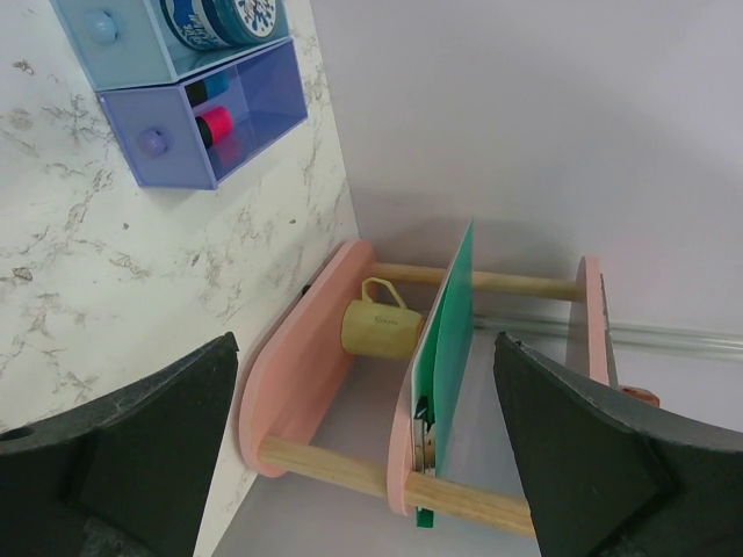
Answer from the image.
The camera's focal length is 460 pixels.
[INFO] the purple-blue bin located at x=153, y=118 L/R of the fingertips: left
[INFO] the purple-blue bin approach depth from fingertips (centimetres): 21.1
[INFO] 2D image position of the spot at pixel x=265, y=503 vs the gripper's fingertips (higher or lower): lower
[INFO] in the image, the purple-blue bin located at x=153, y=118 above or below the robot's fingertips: above
